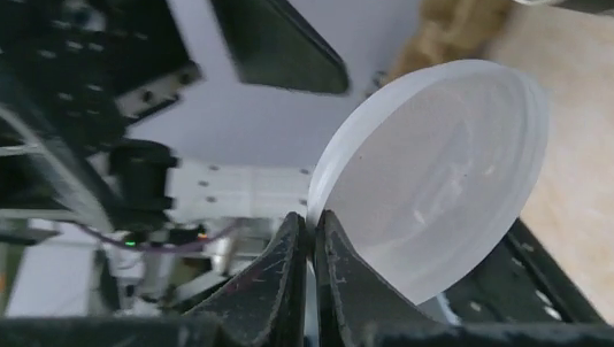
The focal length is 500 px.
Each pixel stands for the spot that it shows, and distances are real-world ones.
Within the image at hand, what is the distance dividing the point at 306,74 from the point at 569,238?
0.373m

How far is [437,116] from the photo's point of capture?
0.498 feet

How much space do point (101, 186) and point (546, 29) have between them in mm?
509

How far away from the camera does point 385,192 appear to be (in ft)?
0.545

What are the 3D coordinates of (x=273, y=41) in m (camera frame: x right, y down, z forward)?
(-0.014, -0.054, 0.204)

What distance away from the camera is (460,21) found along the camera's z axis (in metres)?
0.537

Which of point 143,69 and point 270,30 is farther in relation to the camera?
point 143,69

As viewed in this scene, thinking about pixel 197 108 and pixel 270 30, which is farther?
pixel 197 108

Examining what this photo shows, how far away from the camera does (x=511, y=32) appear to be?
22.21 inches

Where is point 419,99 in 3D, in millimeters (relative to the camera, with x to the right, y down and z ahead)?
(32, -21, 141)

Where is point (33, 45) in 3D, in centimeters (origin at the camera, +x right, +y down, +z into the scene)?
(-10.4, -4.9, 19.1)

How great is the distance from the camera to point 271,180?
55.4cm

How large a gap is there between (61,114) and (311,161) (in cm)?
74.4

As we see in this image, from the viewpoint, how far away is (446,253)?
18.7 cm

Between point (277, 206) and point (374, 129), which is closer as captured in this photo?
point (374, 129)

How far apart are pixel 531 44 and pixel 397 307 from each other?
0.535 metres

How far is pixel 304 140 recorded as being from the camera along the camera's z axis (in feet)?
2.977

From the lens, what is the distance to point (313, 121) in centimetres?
88.6

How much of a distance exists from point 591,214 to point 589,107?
3.96 inches

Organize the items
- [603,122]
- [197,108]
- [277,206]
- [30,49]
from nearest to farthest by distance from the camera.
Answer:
1. [30,49]
2. [603,122]
3. [277,206]
4. [197,108]

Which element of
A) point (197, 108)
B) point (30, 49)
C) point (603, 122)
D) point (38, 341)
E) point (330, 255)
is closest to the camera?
point (38, 341)

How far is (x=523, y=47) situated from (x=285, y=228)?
20.01 inches

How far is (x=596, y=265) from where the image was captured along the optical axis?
43.0cm
